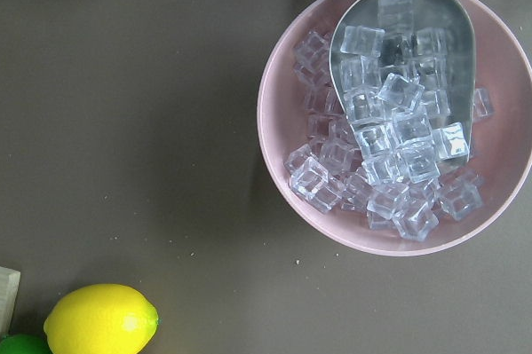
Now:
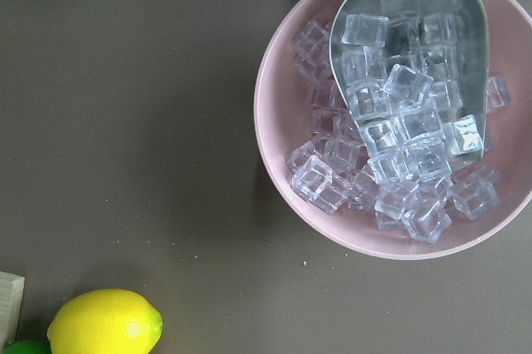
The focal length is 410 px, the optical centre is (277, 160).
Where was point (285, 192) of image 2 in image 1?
[284, 190]
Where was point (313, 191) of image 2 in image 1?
[309, 191]
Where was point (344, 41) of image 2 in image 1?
[342, 50]
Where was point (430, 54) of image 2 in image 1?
[422, 65]
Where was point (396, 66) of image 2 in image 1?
[391, 74]
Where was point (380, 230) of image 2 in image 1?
[371, 229]
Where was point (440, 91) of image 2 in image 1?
[431, 100]
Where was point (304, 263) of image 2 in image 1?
[296, 261]
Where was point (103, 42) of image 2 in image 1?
[108, 43]
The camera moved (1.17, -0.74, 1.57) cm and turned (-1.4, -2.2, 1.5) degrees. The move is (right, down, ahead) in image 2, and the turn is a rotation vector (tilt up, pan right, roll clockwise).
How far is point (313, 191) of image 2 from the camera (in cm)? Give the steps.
In image 1: (309, 191)
Lens distortion: small
Without the rotation = (309, 191) rotated by (1.4, 2.2, -1.5) degrees = (326, 180)
Parallax in x = 326 - 313 = 13 px
Pixels from centre = 326 - 277 = 49 px
Depth = (focal length × move right - pixels from centre × move ahead) / parallax = (410 × 1.17 - 49 × 1.57) / 13 = (479.7 - 76.93) / 13 = 402.77 / 13 = 31.0 cm
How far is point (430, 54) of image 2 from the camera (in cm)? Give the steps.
In image 1: (422, 65)
Lens distortion: small
Without the rotation = (422, 65) rotated by (1.4, 2.2, -1.5) degrees = (438, 49)
Parallax in x = 438 - 430 = 8 px, too small to triangulate
Depth by eye ≈ 28.0 cm
